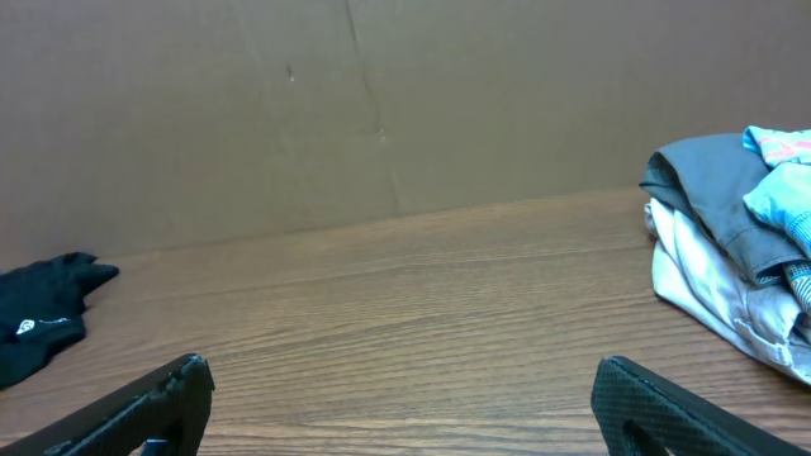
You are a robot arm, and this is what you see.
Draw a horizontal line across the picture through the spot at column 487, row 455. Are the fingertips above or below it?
above
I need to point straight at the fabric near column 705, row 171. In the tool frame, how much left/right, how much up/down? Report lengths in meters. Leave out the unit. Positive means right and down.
[0.261, 0.032]
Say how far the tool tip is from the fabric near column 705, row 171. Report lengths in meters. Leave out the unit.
0.378
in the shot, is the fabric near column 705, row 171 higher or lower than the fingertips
higher
